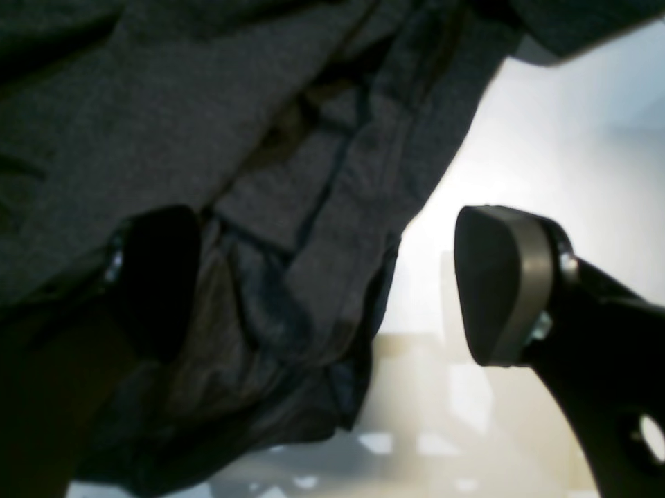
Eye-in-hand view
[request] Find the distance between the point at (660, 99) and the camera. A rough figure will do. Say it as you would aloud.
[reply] Sixteen centimetres.
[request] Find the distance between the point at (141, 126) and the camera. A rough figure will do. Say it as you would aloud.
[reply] Fifteen centimetres.
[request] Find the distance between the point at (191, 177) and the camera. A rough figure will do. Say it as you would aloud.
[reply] Fifteen centimetres.
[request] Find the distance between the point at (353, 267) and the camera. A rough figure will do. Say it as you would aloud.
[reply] Fifteen centimetres.
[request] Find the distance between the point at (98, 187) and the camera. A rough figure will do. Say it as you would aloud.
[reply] Fifteen centimetres.
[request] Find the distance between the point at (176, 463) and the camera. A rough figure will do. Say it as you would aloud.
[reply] Fifteen centimetres.
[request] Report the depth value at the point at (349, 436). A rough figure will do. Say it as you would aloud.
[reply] Sixteen centimetres.
